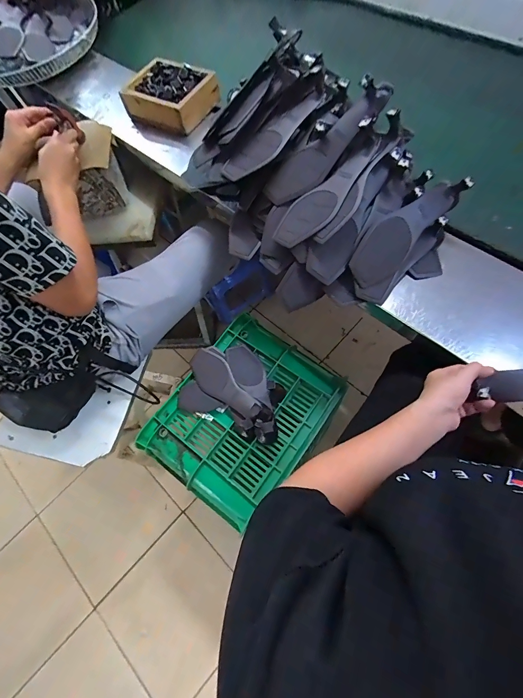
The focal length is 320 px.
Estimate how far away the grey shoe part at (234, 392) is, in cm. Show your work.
Endpoints: (196, 351), (276, 439)
Real span ≈ 26.5 cm
Span in the image = √((276 − 196)² + (439 − 351)²) = 119 px
Depth = focal length × real span / span in the image = 320 × 26.5 / 119 = 71.3 cm
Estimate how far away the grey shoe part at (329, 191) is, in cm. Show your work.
Endpoints: (278, 243), (395, 136)
Real span ≈ 26.0 cm
Span in the image = √((395 − 278)² + (243 − 136)²) = 159 px
Depth = focal length × real span / span in the image = 320 × 26.0 / 159 = 52.3 cm
